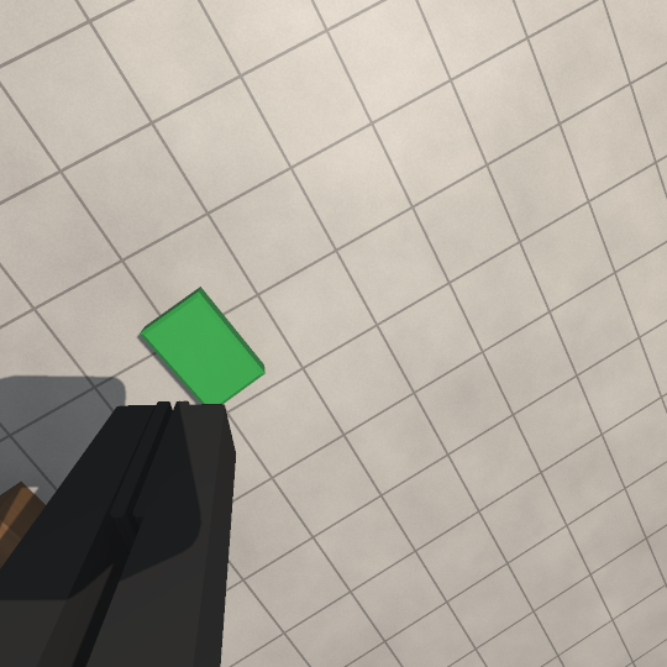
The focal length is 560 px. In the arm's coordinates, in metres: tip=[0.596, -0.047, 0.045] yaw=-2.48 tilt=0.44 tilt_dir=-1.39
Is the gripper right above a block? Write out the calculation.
Block: at (204, 348)
Spot straight below the gripper: (216, 293)
Error right in the picture ≈ -0.006 m
Error up in the picture ≈ -0.019 m
Picture right, in the arm's axes = (cos(yaw), sin(yaw)) = (cos(-2.48), sin(-2.48)) = (-0.789, -0.614)
Picture up, in the arm's axes = (-sin(yaw), cos(yaw)) = (0.614, -0.789)
Move = error right · picture right + error up · picture up = -0.006 · (-0.789, -0.614) + (-0.019) · (0.614, -0.789) = (-0.007, 0.019) m
Goal = tip + move = (0.596, -0.047) + (-0.007, 0.019) = (0.589, -0.028) m
Length of the move = √((-0.007)² + 0.019²) = 0.02025 m
Lined up (within 0.02 m)? 0.02025 ≥ 0.02, so no
